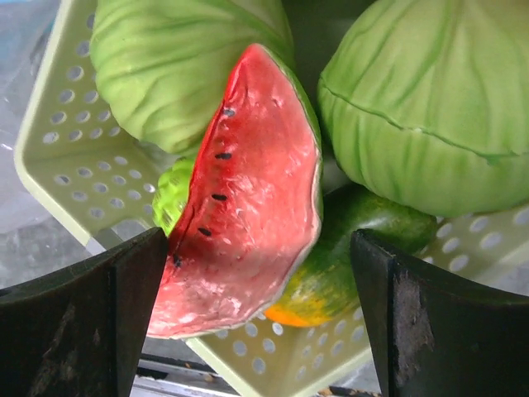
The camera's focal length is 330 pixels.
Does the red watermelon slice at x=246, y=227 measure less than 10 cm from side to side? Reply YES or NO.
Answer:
YES
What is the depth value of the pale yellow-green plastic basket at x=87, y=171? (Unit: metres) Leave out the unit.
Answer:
0.209
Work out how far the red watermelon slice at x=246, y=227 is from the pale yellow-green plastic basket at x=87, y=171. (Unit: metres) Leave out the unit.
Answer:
0.134
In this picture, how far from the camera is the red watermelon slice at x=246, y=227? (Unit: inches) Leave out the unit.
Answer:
5.3
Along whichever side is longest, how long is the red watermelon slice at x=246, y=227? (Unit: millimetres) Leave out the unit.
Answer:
115
